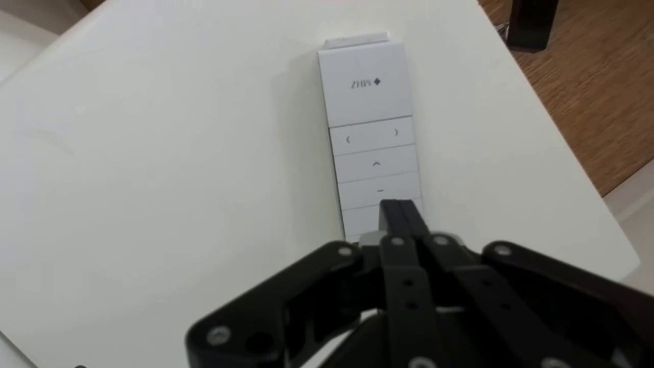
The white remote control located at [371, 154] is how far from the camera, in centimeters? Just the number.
18.5
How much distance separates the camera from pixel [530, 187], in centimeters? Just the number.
21.0
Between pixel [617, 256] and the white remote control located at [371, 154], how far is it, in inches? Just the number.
6.4
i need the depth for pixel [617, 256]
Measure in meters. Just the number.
0.219
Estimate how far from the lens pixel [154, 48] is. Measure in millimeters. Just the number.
187
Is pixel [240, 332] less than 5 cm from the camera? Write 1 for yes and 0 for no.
0
